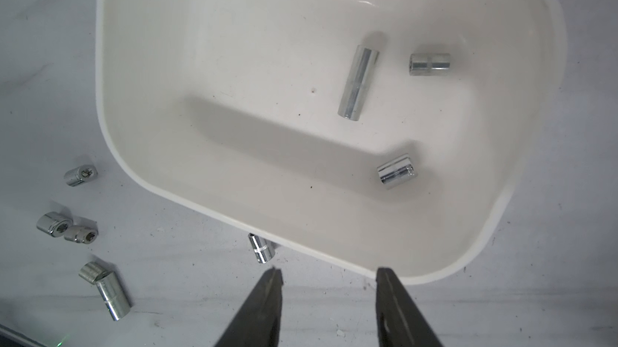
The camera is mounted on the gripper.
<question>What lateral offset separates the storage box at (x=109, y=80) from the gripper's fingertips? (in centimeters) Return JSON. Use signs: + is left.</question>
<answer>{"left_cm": 14.4}</answer>
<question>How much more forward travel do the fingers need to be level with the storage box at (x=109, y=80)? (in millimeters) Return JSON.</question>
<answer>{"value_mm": 97}</answer>
